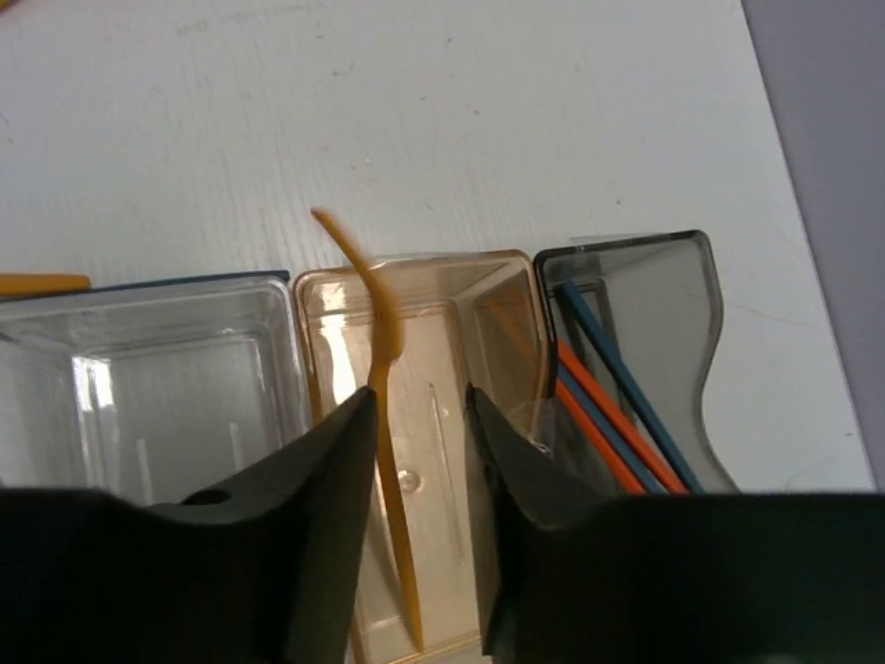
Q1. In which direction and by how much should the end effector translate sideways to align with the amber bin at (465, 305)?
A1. Approximately 1.6 centimeters to the right.

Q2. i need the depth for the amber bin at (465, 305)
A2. About 24.2 centimeters from the camera.

